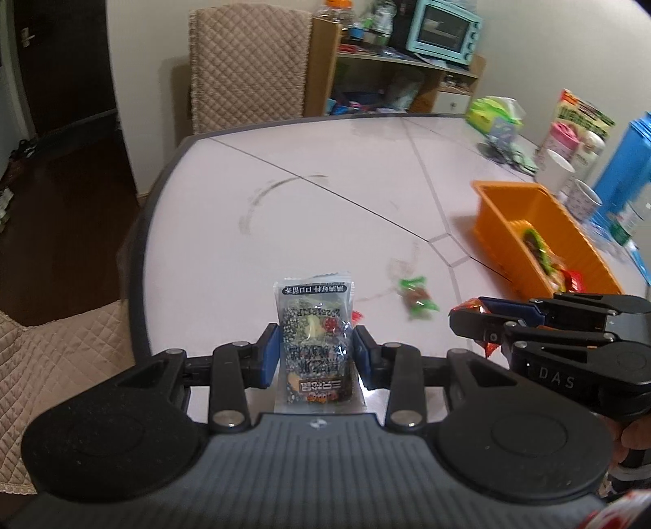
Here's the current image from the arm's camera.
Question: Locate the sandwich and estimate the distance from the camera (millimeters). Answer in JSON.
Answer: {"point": null, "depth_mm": null}

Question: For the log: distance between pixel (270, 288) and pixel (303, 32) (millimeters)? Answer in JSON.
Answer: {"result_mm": 1030}

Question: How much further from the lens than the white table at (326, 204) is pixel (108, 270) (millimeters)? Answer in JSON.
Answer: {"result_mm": 688}

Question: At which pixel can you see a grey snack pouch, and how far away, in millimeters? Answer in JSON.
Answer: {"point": [313, 326], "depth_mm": 150}

